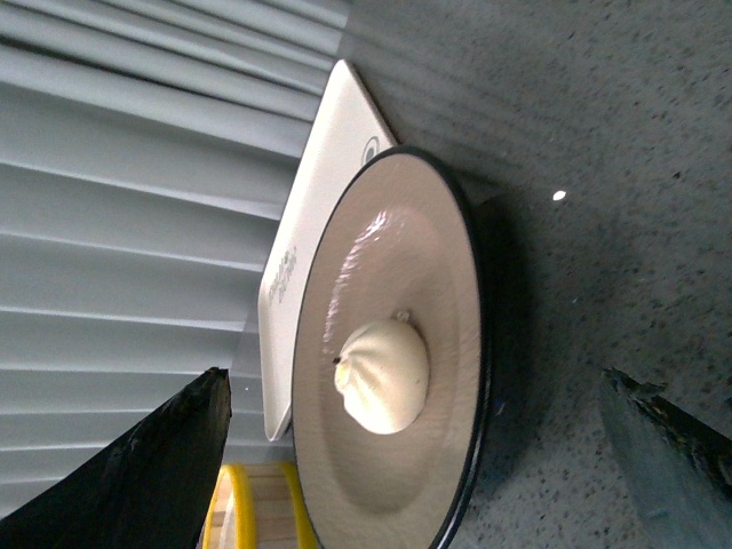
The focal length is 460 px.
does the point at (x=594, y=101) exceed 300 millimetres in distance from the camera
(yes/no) no
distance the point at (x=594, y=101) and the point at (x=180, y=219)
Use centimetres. I'd say 64.0 centimetres.
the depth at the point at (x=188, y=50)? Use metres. It's 0.534 metres away.
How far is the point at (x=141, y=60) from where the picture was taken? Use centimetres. About 52.8 centimetres.
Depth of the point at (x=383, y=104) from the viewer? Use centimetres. 40.1 centimetres or so.
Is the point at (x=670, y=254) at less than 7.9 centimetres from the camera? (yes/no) no
